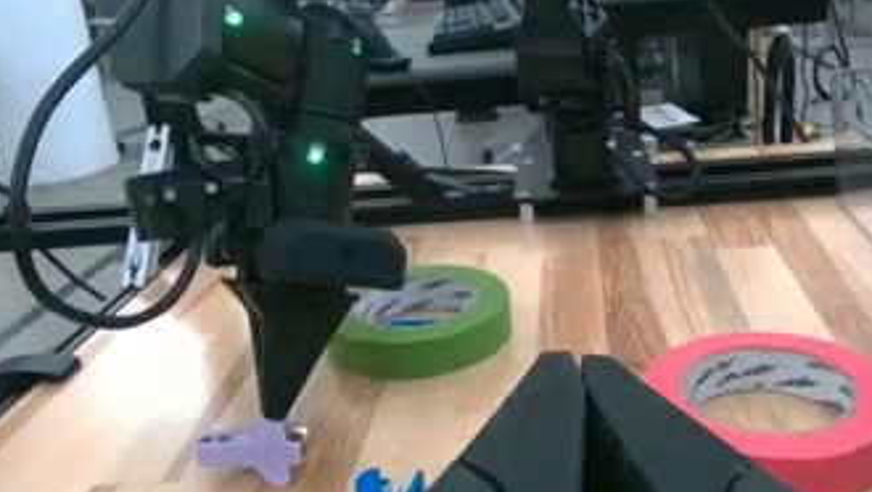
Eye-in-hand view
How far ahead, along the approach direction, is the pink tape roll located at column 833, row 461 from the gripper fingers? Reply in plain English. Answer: The axial distance from the jaws to the pink tape roll located at column 833, row 461 is 0.209 m.
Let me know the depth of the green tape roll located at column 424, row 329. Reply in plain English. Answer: The z-distance from the camera to the green tape roll located at column 424, row 329 is 0.514 m.
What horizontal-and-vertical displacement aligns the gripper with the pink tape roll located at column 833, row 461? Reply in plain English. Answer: The horizontal and vertical correction to target the pink tape roll located at column 833, row 461 is 0.130 m right and 0.158 m down.
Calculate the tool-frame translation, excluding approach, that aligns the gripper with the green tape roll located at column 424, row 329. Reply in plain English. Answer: The alignment correction needed for the green tape roll located at column 424, row 329 in the gripper frame is 0.057 m left and 0.174 m down.
